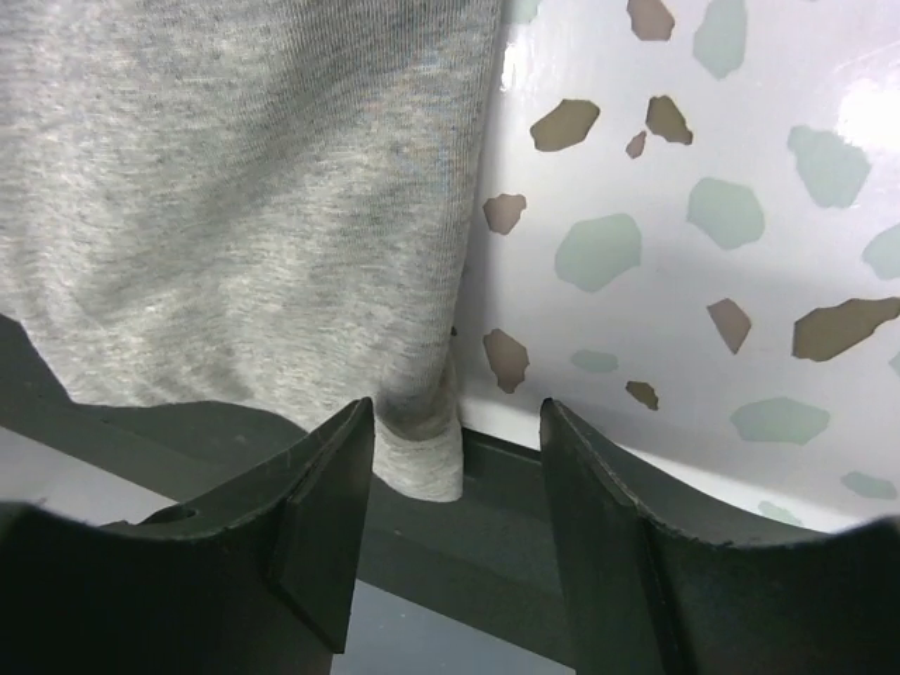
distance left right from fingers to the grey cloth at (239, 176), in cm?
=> Left 4.5cm
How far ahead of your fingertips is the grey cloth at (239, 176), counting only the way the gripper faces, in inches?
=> 0.8in
